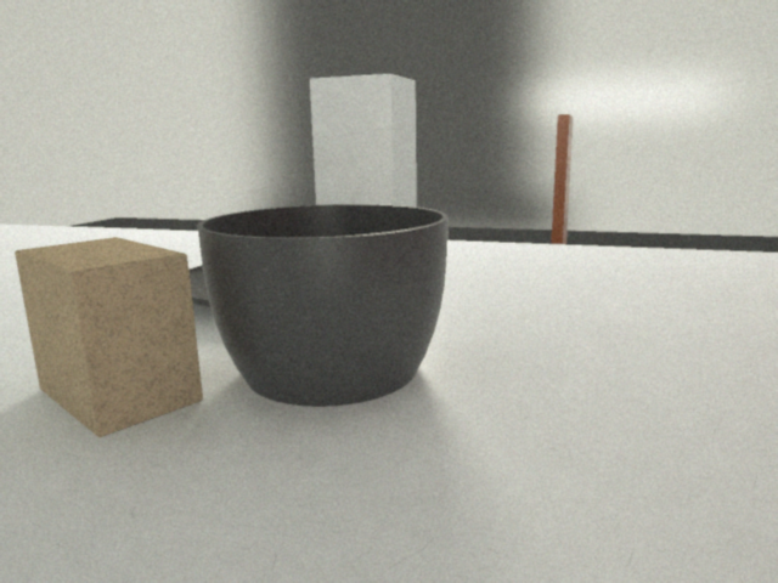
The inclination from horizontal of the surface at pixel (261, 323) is 81 deg.
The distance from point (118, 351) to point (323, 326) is 0.089 m.
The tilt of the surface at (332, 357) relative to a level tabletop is 76 deg.
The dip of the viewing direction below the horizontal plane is 15 deg.
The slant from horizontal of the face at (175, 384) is 90 deg.
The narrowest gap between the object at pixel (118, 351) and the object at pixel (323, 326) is 0.008 m.
